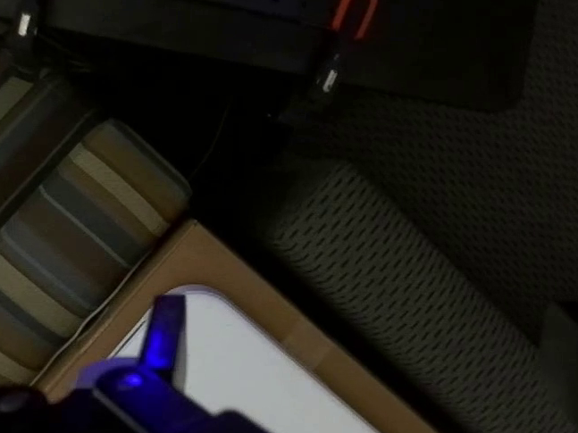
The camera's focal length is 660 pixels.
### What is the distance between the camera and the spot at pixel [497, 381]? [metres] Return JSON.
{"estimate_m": 0.768}

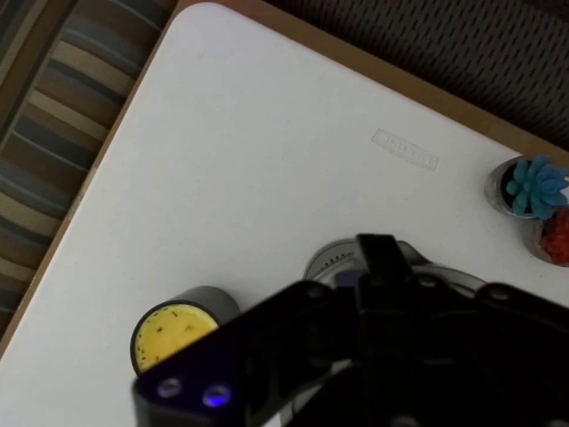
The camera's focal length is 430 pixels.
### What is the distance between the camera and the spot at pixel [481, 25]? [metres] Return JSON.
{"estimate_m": 0.525}

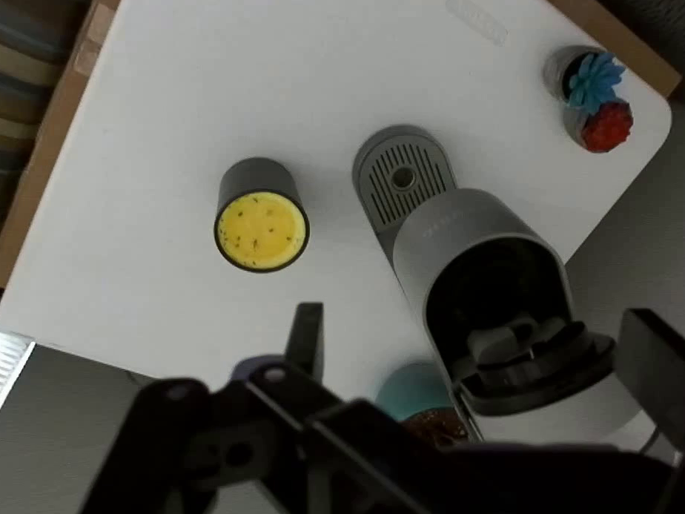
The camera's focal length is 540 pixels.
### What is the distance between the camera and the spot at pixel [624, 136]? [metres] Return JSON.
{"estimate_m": 0.578}

